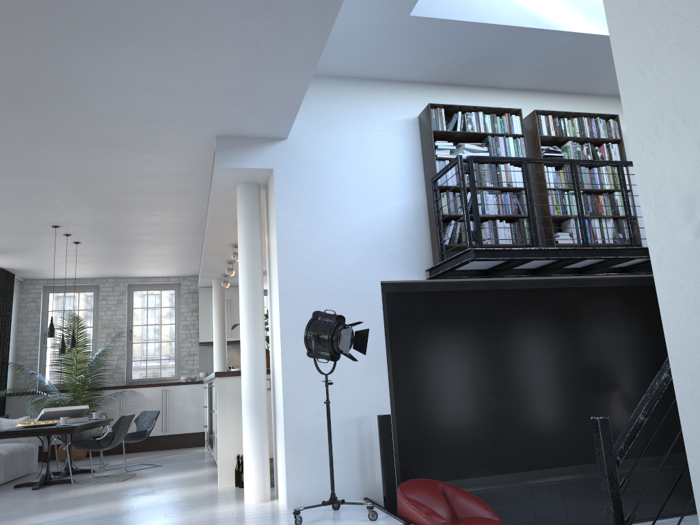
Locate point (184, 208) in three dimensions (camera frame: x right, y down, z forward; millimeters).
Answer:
(-2128, -387, 7808)

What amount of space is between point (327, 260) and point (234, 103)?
5.39 feet

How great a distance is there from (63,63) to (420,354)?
3.89m

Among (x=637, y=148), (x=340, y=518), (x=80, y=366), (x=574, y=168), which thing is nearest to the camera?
(x=637, y=148)

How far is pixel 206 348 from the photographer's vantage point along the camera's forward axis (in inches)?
478

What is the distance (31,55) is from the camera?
414 centimetres

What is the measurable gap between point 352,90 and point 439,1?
128 centimetres

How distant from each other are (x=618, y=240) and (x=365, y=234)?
2658 mm

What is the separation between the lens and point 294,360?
5354 millimetres

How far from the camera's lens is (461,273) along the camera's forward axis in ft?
19.4

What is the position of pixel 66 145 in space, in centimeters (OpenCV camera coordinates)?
(-264, -86, 565)

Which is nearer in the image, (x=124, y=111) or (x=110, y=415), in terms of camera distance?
(x=124, y=111)

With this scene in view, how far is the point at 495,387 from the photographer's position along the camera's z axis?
5.91m

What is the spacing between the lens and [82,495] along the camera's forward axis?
6512 mm

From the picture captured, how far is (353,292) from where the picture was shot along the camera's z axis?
5.65m

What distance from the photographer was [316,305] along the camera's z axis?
217 inches

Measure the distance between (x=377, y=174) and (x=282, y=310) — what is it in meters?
1.65

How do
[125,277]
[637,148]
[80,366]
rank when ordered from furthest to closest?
1. [125,277]
2. [80,366]
3. [637,148]

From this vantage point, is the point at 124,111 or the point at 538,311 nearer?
the point at 124,111

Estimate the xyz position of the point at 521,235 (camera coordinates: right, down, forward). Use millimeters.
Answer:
(1684, -27, 5957)

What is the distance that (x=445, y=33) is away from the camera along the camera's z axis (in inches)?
216

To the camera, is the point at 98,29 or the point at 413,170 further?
the point at 413,170

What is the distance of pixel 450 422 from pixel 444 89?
11.1ft
